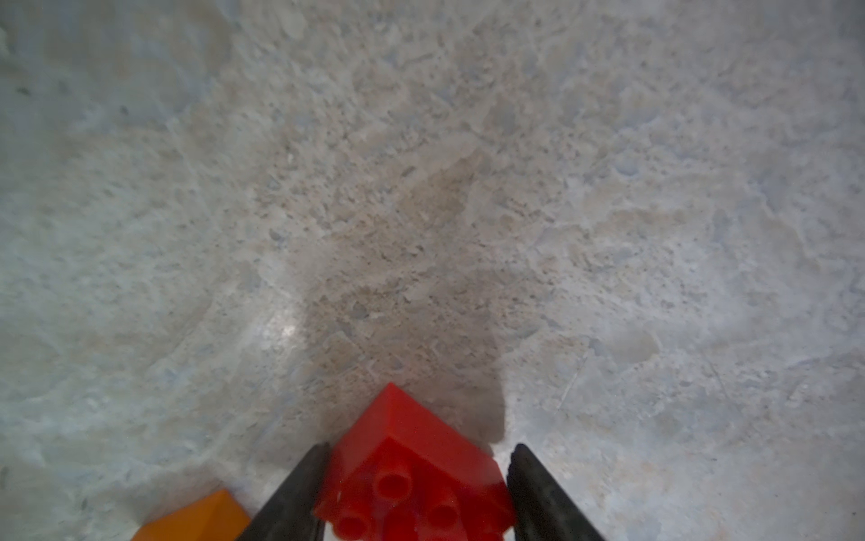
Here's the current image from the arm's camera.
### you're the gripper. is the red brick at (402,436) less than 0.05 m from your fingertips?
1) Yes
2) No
1

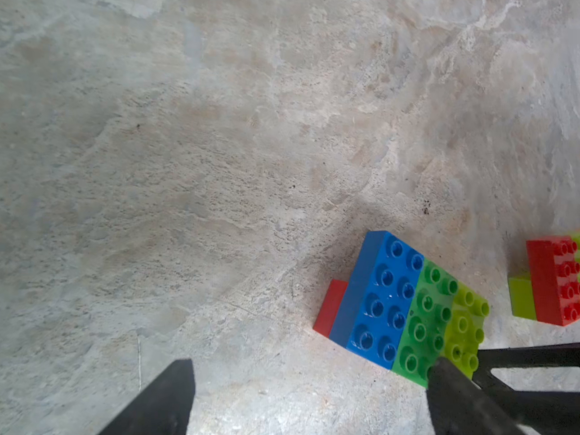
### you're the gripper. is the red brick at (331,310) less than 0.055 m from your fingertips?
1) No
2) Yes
1

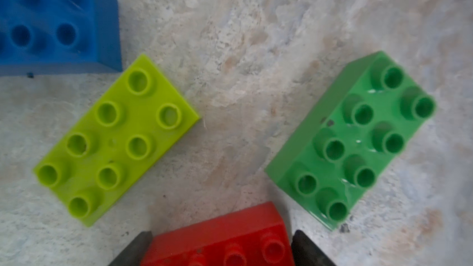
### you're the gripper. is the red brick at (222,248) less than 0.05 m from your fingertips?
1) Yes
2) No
1

